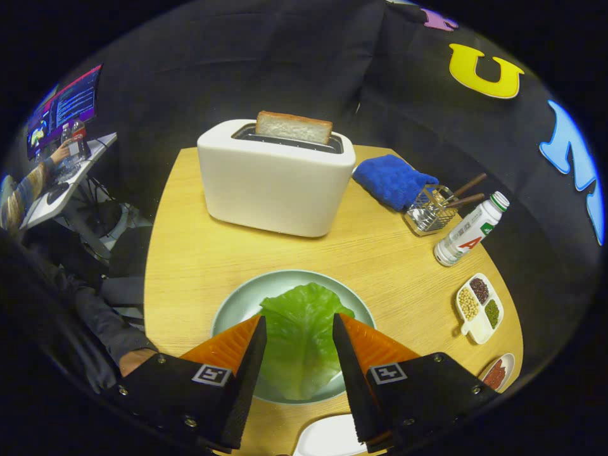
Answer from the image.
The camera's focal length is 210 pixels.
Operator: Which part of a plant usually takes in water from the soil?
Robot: The roots usually take in water from the soil.
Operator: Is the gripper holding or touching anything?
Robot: The jaws are open over the green leaf, and I can't tell for sure whether they are touching it.
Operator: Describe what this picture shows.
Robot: A gripper with orange pads reaches over a green leaf on a pale round plate, on a wooden table with a white toaster holding bread, a blue cloth, a can and small dishes of seasonings.
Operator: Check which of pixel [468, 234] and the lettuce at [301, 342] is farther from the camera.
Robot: pixel [468, 234]
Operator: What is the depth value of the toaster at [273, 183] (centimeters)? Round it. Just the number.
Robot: 25
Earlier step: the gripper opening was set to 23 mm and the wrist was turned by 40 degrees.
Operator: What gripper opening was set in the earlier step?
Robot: The gripper opening was set to 23 mm.
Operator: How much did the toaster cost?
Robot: I can't tell the toaster's price from a photo.
